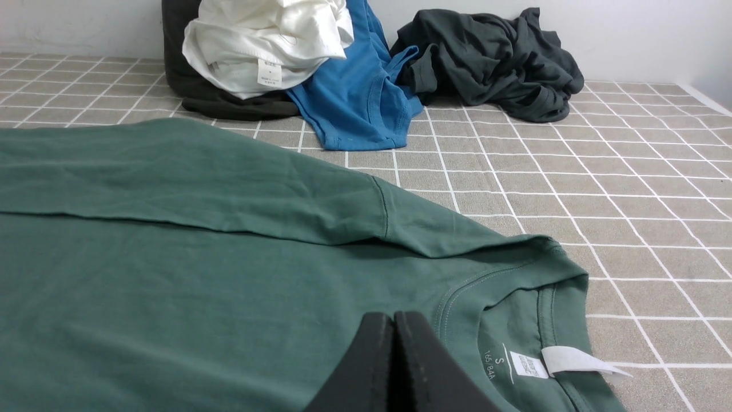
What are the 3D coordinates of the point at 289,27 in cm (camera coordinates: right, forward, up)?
(-9.3, 55.6, 20.1)

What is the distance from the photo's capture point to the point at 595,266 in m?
0.395

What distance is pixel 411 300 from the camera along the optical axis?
349mm

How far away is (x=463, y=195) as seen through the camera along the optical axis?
468 mm

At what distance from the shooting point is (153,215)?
16.22 inches

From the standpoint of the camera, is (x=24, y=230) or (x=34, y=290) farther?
(x=24, y=230)

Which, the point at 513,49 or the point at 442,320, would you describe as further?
the point at 513,49

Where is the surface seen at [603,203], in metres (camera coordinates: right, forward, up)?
(0.204, 0.470, 0.010)

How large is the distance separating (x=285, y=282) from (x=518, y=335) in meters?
0.159

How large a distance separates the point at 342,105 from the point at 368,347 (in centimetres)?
49.3

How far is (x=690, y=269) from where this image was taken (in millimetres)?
399

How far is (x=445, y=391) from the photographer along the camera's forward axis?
0.267 ft

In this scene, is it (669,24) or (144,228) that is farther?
(669,24)

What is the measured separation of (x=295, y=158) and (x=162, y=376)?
23.3cm

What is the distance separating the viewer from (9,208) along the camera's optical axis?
0.406 meters

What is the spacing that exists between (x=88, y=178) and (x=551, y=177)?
42.1 cm

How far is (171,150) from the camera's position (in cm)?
48.2
